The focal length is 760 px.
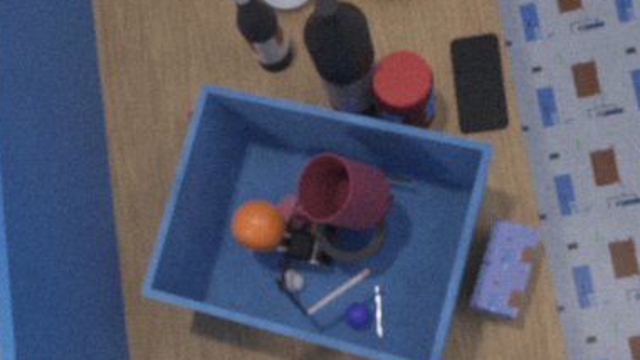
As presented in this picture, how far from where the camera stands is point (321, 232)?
1.100 meters

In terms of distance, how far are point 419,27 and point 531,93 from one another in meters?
1.002

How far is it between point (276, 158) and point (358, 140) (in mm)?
204

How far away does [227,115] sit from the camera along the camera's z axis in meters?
1.147

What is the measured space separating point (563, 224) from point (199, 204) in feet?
4.173

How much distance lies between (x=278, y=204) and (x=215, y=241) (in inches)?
4.73

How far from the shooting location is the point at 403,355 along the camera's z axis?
3.725ft

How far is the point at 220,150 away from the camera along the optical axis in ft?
3.772

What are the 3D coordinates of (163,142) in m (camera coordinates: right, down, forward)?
(-0.263, -0.063, 1.288)

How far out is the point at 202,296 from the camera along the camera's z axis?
3.954 feet

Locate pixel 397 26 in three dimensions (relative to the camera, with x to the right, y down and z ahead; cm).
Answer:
(12.5, -24.7, 126.9)

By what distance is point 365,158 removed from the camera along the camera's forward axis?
1179 millimetres

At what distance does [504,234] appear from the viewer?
1.080m

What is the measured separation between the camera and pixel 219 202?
1.190 meters

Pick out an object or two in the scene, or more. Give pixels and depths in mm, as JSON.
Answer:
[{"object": "jar", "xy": [403, 90], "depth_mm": 1083}, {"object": "bottle", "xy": [341, 54], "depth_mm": 1008}]
